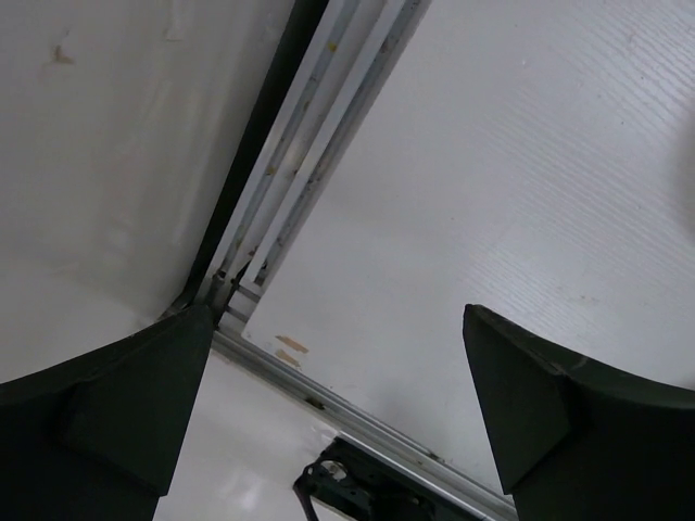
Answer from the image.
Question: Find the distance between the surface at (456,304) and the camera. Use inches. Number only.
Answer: 12.9

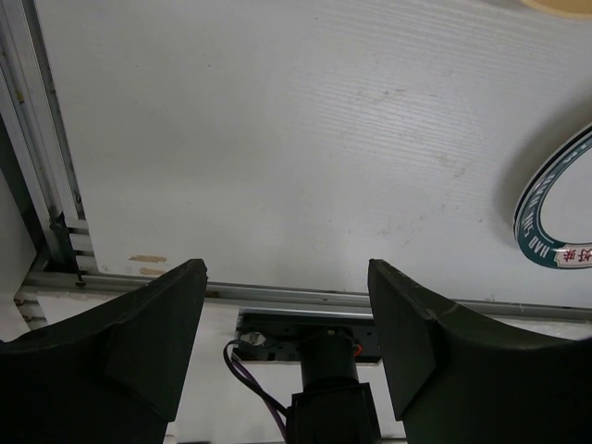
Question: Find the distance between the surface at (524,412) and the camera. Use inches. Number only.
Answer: 2.0

